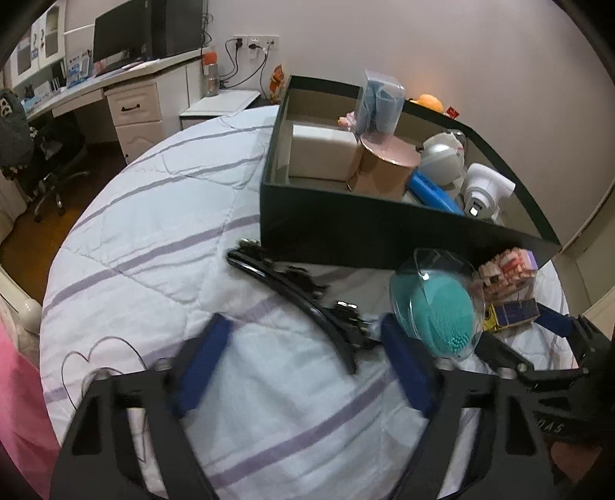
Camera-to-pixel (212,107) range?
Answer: 0.894 m
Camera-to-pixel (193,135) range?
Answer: 0.212 m
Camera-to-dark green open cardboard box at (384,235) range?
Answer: 0.117 m
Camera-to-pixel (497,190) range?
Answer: 0.165 m
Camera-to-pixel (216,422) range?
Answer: 0.080 m
